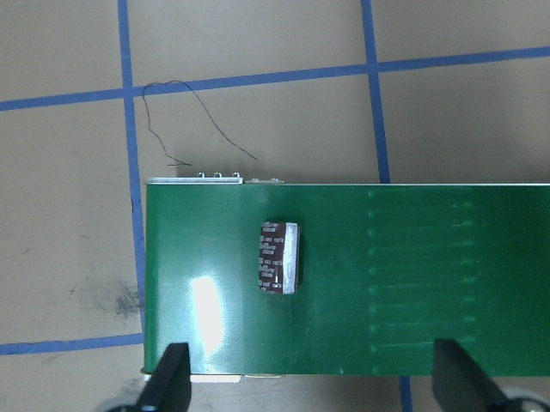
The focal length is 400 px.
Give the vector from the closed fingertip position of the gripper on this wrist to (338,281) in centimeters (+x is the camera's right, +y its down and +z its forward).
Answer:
(3.5, 0.1, 15.2)

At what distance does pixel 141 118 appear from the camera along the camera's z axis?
0.392 meters

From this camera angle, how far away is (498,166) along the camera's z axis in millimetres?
381

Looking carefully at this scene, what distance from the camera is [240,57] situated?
39.3 centimetres

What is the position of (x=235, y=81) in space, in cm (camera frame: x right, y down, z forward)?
(-4.2, -12.2, 39.2)

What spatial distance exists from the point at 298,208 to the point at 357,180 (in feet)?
0.312

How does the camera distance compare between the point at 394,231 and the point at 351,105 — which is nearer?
the point at 394,231

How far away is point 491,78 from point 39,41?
0.450 metres

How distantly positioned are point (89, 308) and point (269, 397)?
193mm

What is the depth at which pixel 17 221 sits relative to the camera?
1.278 feet

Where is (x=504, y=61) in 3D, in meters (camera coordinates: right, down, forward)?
(0.220, -0.140, 0.385)

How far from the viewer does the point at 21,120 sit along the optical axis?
0.395 meters

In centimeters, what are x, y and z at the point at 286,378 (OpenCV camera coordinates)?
(0.7, 16.5, 37.7)

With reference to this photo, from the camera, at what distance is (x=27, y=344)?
1.255 feet

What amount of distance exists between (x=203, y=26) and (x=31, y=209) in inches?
9.79

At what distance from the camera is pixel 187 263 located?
1.036ft

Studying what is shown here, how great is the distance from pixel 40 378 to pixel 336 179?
34.4 centimetres

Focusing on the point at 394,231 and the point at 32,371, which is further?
the point at 32,371

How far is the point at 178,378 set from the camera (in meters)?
0.130

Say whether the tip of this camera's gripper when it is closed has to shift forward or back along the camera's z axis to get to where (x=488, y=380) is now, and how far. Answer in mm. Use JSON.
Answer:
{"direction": "back", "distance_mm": 45}

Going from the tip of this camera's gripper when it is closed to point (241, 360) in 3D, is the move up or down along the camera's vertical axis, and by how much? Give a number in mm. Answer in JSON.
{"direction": "down", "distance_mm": 62}

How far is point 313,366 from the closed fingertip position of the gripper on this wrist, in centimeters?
16.3

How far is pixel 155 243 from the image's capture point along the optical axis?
0.316 metres

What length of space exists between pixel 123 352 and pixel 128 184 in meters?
0.162

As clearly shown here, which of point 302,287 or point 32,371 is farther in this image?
point 32,371
